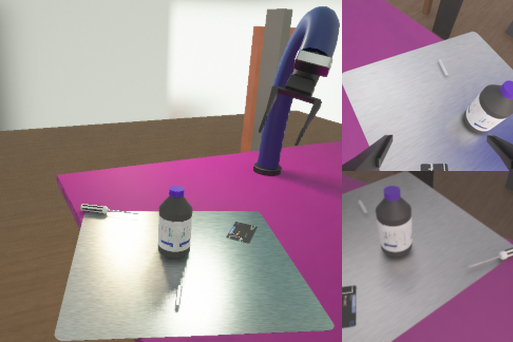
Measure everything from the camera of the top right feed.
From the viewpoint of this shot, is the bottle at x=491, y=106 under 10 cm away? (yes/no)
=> no
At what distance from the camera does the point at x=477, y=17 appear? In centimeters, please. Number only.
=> 222.0
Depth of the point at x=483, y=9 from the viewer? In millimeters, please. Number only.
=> 2349
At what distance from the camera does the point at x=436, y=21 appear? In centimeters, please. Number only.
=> 180.3
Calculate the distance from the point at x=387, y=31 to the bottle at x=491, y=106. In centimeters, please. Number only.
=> 36.6
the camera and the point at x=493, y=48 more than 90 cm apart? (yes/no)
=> yes
